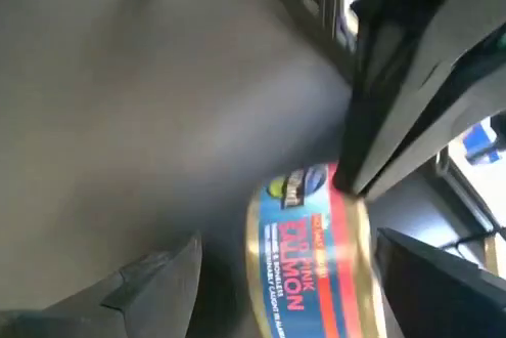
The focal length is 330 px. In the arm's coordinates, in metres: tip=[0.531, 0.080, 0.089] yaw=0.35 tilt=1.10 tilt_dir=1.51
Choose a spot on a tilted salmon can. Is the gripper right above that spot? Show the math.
Tilted salmon can: at (321, 268)
Spot straight below the gripper: (292, 243)
Error right in the image ≈ 0.006 m
Error up in the image ≈ -0.010 m
Image right, in the arm's axes = (cos(yaw), sin(yaw)) = (cos(0.35), sin(0.35)) = (0.939, 0.343)
Image up, in the arm's axes = (-sin(yaw), cos(yaw)) = (-0.343, 0.939)
Move = error right × image right + error up × image up = 0.006 × (0.939, 0.343) + (-0.010) × (-0.343, 0.939) = (0.009, -0.007) m
Goal = tip + move = (0.531, 0.080) + (0.009, -0.007) = (0.540, 0.073) m
Distance to move = √(0.009² + (-0.007)²) = 0.011 m
Lined up (within 0.02 m)? 0.011 < 0.02, so yes
